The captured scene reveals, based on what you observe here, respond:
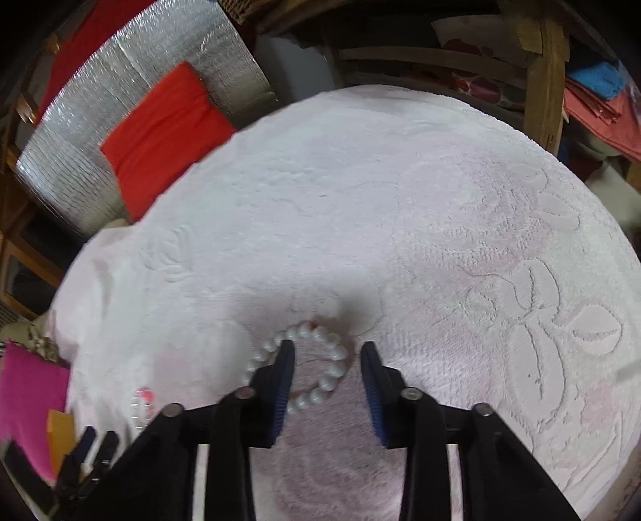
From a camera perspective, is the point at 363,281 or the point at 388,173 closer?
the point at 363,281

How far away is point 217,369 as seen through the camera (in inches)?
6.58

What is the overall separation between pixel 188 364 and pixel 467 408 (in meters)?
0.21

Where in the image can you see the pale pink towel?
(400,224)

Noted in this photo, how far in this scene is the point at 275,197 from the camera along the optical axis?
242 mm

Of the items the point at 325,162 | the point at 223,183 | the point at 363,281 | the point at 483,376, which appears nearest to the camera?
the point at 483,376

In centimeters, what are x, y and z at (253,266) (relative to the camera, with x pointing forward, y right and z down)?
(20.3, -6.1, -1.4)

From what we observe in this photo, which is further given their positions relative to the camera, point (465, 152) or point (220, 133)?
point (220, 133)

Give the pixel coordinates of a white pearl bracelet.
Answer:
(320, 360)

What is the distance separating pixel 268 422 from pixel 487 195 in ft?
0.68

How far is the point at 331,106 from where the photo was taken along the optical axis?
326 millimetres

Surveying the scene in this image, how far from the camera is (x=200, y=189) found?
0.34m

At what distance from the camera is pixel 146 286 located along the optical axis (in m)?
0.27

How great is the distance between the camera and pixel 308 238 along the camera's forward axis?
195mm

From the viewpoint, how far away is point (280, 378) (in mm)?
90

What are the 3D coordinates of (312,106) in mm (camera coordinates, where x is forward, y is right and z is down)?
(356, -22, -314)

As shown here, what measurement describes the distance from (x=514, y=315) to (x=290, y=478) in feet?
0.55

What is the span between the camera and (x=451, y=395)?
11.0cm

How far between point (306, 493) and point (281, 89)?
1010 mm
